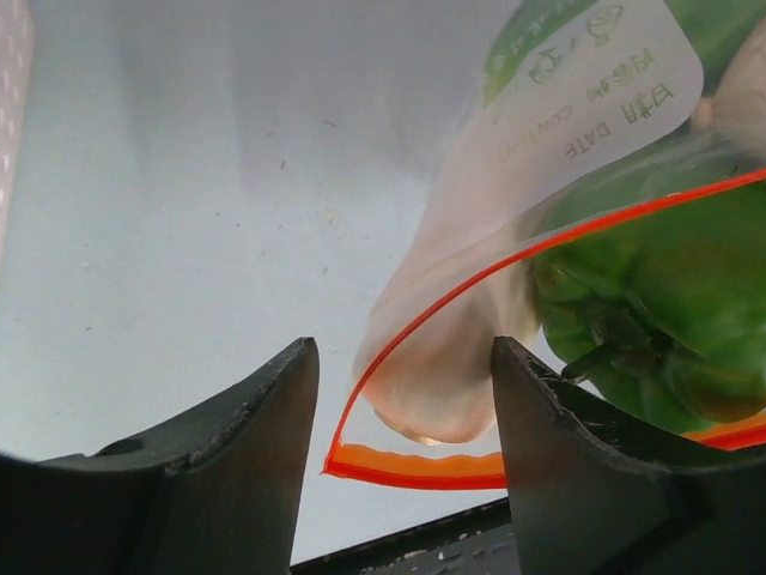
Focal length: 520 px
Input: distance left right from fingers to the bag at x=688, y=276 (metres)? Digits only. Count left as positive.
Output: -0.084
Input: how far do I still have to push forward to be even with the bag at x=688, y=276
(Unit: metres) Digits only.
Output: 0.018
